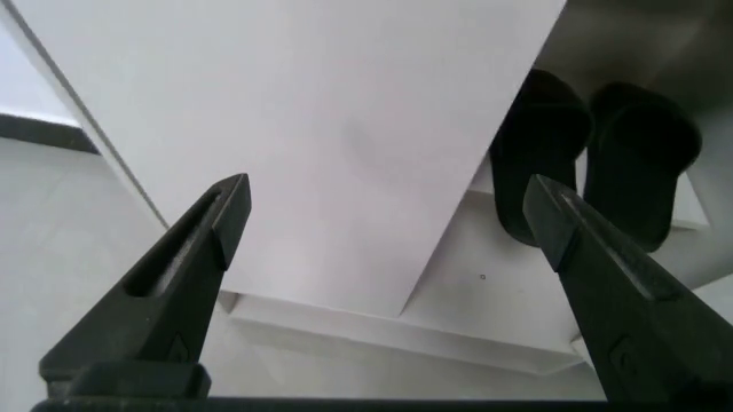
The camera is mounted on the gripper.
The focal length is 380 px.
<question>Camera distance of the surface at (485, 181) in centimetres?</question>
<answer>33.4</answer>
